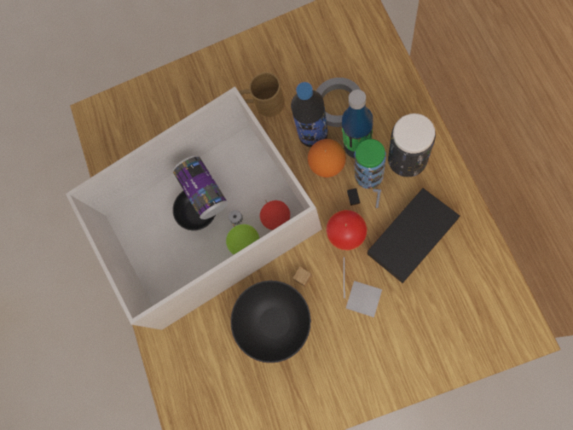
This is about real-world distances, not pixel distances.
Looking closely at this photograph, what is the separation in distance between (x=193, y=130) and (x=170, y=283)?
33.0 cm

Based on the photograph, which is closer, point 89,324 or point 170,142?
point 170,142

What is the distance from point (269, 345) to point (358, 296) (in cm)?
20.6

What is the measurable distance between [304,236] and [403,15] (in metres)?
1.306

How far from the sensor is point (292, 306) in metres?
1.144

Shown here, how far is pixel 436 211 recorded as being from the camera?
113.2 centimetres

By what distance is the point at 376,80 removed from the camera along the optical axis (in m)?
1.261

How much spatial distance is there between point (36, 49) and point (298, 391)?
190.8 cm

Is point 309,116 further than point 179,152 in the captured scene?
No

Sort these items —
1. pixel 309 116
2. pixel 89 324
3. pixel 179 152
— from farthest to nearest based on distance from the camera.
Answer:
pixel 89 324, pixel 179 152, pixel 309 116

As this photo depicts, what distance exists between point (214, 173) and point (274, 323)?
35.8 centimetres

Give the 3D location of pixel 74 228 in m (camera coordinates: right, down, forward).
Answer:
(-0.797, 0.050, 2.074)

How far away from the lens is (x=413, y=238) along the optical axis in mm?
1124

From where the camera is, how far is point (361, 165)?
107.7cm

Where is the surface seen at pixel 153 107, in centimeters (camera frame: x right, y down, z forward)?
(-31.4, -25.6, 131.6)

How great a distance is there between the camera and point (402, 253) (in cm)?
111.9

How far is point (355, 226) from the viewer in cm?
110.9

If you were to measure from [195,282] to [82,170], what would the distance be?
130.9 centimetres

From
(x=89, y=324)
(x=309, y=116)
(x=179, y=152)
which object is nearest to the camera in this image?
(x=309, y=116)

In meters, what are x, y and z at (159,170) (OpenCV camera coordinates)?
(-0.277, -0.098, 1.215)

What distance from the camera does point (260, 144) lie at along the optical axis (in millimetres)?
1254

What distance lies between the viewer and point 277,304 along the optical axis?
1156 mm
